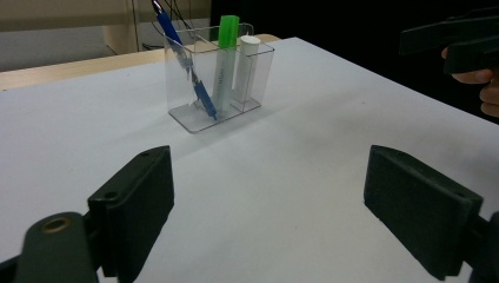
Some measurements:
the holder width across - 5 in.
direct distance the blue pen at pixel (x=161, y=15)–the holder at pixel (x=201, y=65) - 3 in.
